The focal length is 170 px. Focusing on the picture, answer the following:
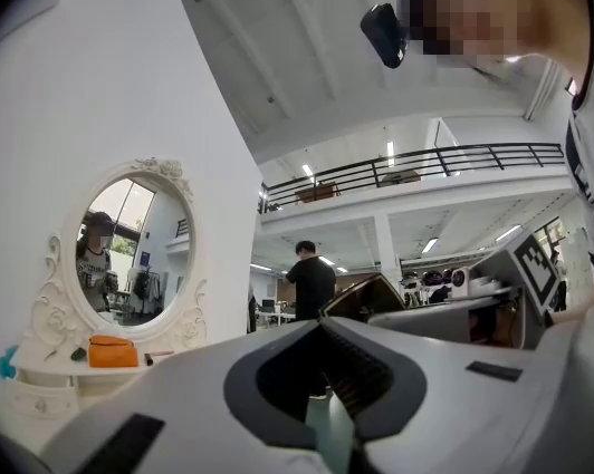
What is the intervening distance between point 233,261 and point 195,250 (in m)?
0.26

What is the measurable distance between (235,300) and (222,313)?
0.11 meters

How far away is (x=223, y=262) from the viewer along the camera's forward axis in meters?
0.86

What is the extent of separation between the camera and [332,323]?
96mm

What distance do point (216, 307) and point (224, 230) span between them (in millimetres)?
409

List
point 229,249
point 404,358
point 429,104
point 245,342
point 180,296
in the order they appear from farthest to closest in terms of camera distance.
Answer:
point 429,104 > point 229,249 > point 180,296 > point 245,342 > point 404,358

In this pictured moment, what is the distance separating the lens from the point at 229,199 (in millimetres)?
952

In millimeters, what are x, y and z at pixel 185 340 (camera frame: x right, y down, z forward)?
(-472, 430, 573)

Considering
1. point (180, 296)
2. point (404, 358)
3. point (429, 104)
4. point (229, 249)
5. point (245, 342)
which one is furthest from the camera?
point (429, 104)

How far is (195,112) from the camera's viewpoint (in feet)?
2.36

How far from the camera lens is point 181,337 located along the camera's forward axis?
0.56 meters

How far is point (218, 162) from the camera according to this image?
2.894ft

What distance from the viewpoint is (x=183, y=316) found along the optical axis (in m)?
0.60

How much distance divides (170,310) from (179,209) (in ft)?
1.39

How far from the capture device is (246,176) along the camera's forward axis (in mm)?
1124

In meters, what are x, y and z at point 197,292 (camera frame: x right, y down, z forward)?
(-0.452, 0.248, 0.682)

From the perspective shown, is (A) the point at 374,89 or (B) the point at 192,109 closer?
(B) the point at 192,109

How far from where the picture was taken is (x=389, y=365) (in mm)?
50

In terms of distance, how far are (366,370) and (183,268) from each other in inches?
31.02

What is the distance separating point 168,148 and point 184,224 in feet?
1.12

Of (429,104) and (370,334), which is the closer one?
(370,334)

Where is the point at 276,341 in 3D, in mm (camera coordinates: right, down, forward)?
(-11, 53, 76)
